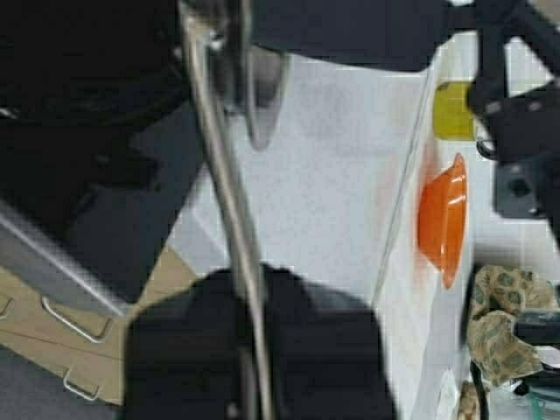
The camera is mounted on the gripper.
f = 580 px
Determine the additional camera distance of the spot at (x=452, y=110) over the spot at pixel (x=136, y=112). In cm, please.

55.2 cm

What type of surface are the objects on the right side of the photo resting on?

They are resting on a white countertop.

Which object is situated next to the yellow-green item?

An orange, bowl-like object is next to the yellow-green item.

Depth estimate for the orange bowl at (x=442, y=220), please. In cm, please.

75.3 cm

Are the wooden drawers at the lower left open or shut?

They are shut.

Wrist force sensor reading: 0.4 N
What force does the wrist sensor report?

The wrist sensor reports a force of 0.4 N.

